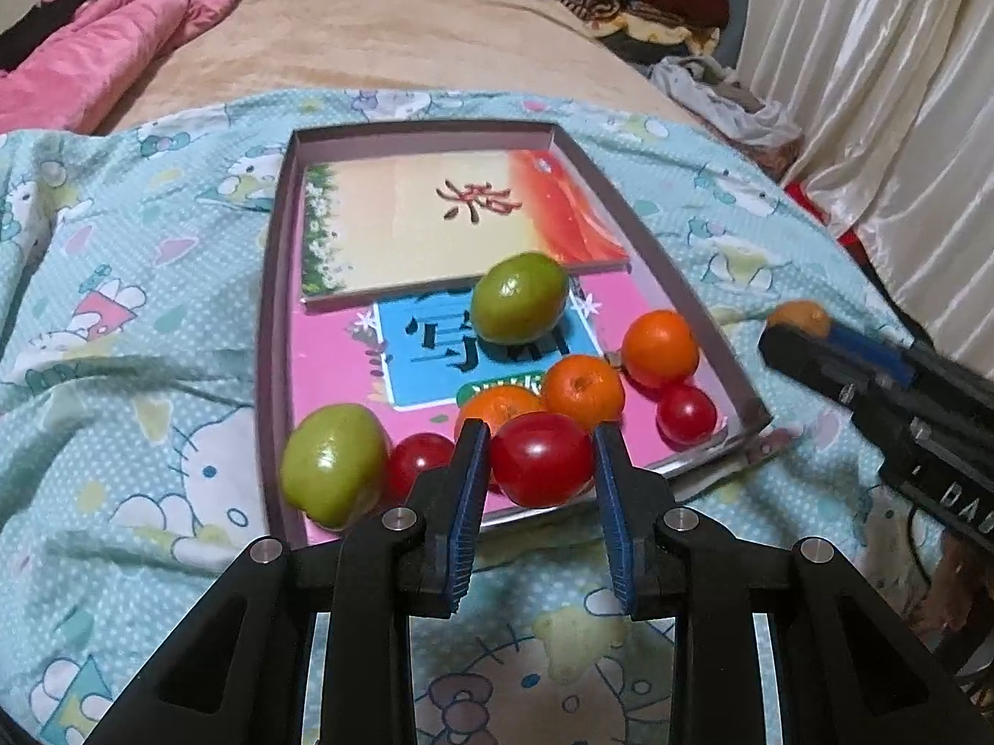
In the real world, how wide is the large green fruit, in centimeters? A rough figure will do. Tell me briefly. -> I'd put it at 5 cm.
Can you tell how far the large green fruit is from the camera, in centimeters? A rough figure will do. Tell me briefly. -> The depth is 21 cm.
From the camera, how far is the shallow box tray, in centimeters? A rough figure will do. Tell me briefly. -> The camera is 20 cm from the shallow box tray.
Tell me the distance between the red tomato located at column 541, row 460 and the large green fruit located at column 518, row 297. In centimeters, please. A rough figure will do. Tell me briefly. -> My estimate is 11 cm.
